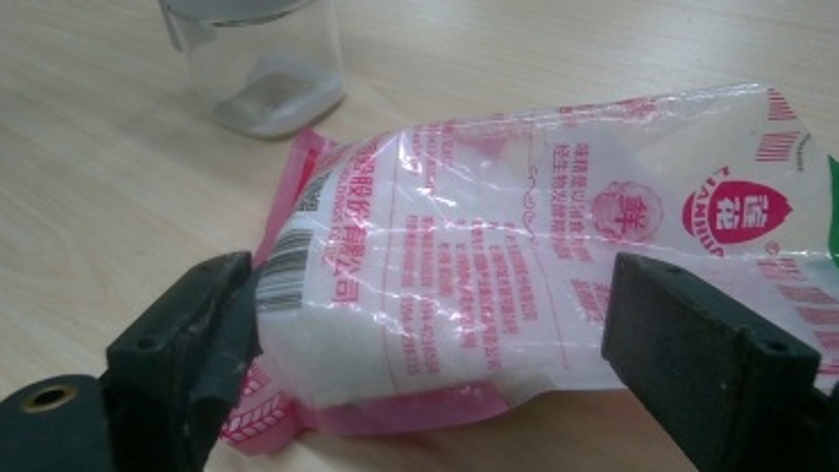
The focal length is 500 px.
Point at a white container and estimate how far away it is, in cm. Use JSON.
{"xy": [250, 21], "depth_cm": 22.8}
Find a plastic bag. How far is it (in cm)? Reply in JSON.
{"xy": [454, 225], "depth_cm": 15.3}
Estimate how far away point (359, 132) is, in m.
0.276
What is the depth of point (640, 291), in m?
0.087
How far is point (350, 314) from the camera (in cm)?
13.0
